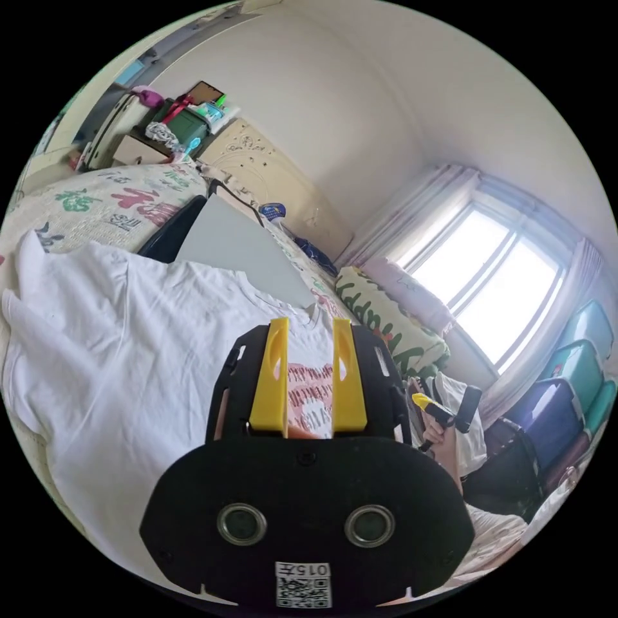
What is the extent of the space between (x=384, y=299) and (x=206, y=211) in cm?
110.9

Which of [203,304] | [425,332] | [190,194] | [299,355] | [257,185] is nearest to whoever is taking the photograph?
[203,304]

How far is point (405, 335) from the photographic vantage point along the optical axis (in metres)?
0.954

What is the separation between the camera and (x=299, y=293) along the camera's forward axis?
57.9 cm

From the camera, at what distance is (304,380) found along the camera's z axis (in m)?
0.269

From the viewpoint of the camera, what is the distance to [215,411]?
0.209 feet

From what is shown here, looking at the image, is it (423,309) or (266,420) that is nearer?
(266,420)

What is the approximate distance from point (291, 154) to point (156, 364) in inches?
85.85

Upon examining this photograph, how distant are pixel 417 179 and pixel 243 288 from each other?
2.869 meters

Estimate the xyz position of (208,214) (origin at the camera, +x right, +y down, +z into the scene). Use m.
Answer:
(-0.343, -0.337, 0.492)

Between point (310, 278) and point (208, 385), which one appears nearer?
point (208, 385)

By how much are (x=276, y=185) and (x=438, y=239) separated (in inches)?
77.28

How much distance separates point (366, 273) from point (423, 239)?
1034 millimetres

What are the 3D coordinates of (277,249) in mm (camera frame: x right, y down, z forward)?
(-173, -332, 865)

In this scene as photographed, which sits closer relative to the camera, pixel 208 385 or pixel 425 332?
pixel 208 385

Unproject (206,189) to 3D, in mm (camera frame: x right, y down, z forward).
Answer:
(-621, -747, 812)

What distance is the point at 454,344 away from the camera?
1.261 metres

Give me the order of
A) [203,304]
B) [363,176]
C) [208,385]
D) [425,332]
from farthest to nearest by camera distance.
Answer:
[363,176] → [425,332] → [203,304] → [208,385]

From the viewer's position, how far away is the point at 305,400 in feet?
0.779

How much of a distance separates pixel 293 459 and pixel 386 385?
0.051m

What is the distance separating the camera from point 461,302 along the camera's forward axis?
147.4 cm

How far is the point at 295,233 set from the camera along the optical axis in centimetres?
201.1

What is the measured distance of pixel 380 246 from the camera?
6.366 feet
